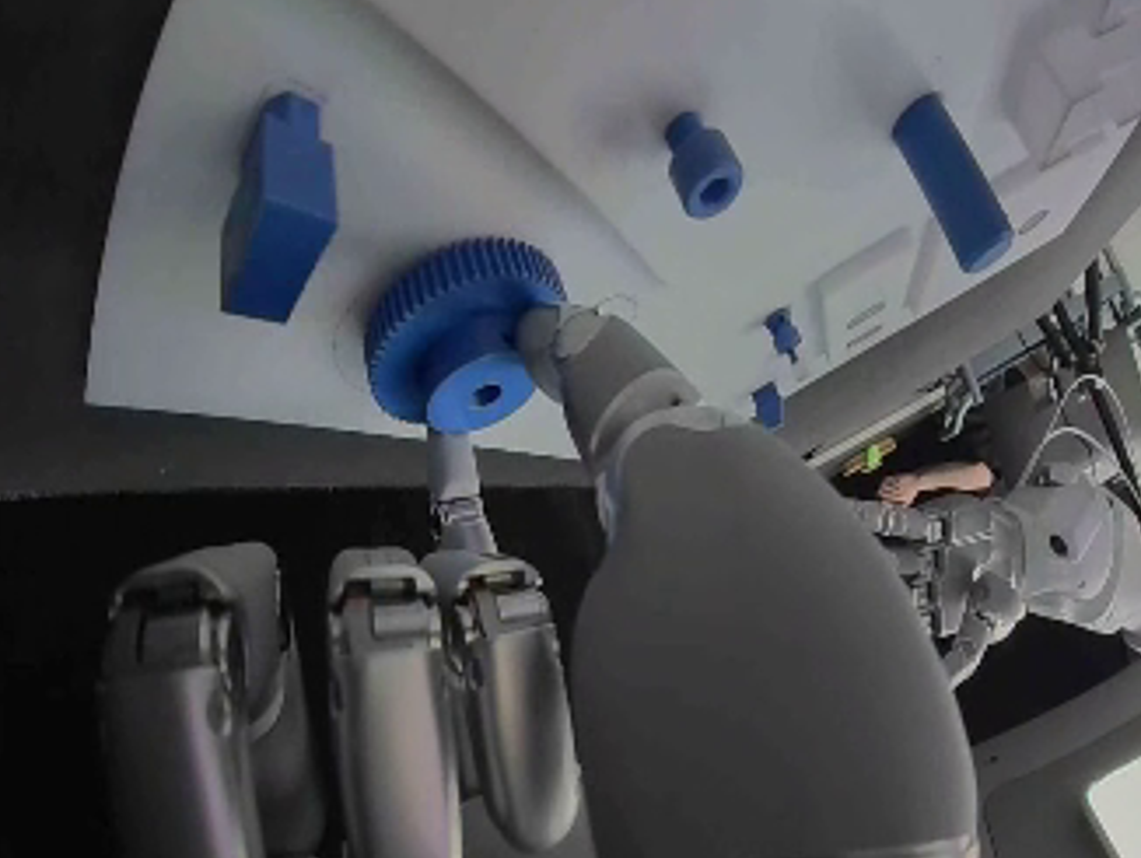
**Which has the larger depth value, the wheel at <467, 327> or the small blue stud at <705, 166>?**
The wheel

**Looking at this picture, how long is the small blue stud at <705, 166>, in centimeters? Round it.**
~2 cm

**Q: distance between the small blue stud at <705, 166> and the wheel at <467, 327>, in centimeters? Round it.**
~7 cm

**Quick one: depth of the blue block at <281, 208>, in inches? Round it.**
~2 in

